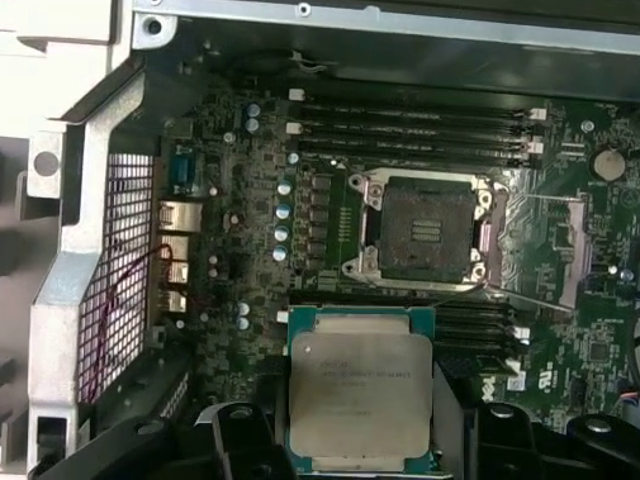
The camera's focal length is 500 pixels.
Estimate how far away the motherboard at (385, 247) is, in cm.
31.9
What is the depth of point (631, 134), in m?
0.324
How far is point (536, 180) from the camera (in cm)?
32.4
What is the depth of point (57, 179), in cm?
18.3
